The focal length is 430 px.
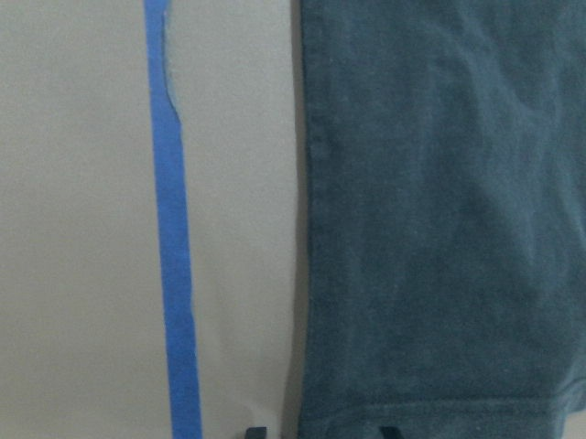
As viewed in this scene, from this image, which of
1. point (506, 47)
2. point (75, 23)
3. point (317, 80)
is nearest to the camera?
point (75, 23)

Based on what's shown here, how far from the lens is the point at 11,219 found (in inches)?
5.26

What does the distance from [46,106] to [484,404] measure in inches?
7.79

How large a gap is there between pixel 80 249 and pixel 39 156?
0.032 m

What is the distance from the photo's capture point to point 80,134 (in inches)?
5.47

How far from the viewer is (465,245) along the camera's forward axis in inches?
6.83

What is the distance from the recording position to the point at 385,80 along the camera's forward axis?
16.8 centimetres

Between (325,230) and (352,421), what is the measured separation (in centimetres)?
7.4

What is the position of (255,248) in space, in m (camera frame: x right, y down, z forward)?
(-0.014, 0.010, 0.156)

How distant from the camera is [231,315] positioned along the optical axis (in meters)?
0.154

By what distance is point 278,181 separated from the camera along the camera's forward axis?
0.520ft

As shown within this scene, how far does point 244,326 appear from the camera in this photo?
15.5 cm

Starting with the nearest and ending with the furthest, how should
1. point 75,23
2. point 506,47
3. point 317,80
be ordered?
point 75,23
point 317,80
point 506,47

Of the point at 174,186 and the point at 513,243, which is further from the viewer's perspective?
the point at 513,243

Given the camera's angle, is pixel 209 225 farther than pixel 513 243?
No

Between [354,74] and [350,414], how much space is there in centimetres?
13.1

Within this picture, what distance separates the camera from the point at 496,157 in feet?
0.582

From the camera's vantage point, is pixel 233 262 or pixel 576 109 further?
pixel 576 109

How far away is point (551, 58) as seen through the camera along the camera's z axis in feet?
0.633

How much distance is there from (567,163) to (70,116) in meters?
0.208

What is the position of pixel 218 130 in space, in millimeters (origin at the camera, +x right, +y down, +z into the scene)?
(-27, -33, 152)

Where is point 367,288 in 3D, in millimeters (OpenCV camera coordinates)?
(29, 26, 165)
